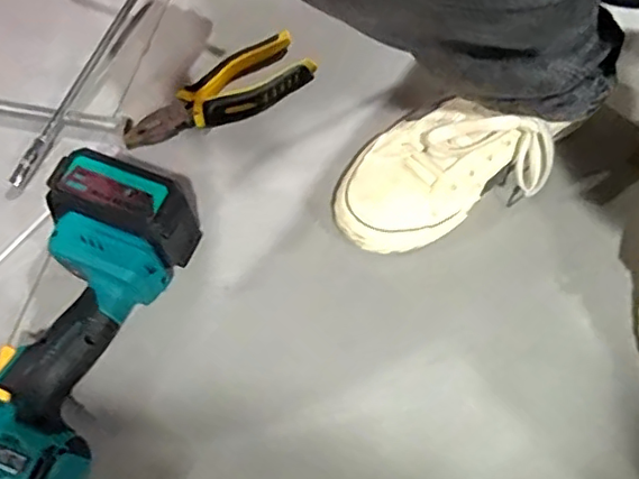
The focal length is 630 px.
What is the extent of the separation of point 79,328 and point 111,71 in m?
0.288

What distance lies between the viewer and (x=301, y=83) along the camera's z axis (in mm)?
591

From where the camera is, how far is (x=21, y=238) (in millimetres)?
515

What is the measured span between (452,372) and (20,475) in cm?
30.6

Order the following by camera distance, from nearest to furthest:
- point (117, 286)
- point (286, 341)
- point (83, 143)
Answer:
point (117, 286) → point (286, 341) → point (83, 143)

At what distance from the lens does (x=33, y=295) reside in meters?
0.495

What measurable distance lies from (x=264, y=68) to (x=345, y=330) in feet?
0.888

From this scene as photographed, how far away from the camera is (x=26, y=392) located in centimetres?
41.2

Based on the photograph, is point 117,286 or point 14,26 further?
point 14,26

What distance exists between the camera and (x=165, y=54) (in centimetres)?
61.4

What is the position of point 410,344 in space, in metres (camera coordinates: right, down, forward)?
(0.069, 0.082, 0.488)

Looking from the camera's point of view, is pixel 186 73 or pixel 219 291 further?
pixel 186 73

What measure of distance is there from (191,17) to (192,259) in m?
0.271

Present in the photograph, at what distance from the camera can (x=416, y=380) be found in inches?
18.70

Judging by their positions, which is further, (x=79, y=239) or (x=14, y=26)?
(x=14, y=26)

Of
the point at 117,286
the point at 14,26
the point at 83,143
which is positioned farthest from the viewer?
the point at 14,26

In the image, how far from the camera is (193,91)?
1.878 feet

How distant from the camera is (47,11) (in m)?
0.646

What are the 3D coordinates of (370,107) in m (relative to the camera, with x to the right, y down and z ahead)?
(0.045, -0.121, 0.580)

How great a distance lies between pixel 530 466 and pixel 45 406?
339 millimetres

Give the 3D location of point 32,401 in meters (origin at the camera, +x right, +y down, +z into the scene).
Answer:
(-0.196, 0.110, 0.411)

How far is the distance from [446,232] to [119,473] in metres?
0.310

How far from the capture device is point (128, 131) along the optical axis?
0.552m
